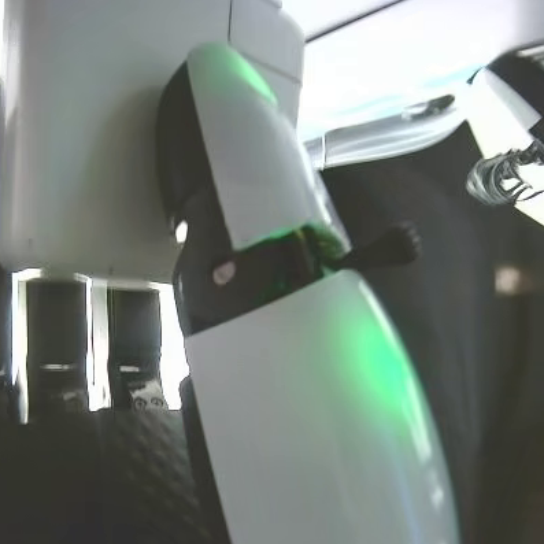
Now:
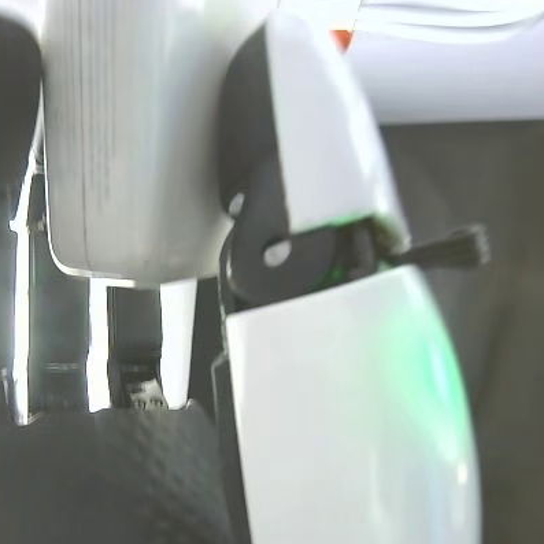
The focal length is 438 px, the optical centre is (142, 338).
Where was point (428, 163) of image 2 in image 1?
[418, 161]
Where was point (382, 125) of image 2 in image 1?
hidden
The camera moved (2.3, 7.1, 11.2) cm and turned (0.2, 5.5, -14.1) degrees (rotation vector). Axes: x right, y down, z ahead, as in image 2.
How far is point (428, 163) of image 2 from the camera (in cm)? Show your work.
In image 1: (418, 161)
Lens distortion: too large to triangulate
Depth by eye ≈ 55.9 cm
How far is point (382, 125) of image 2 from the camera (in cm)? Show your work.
In image 1: hidden, so can't triangulate
Depth by eye ≈ 57.5 cm
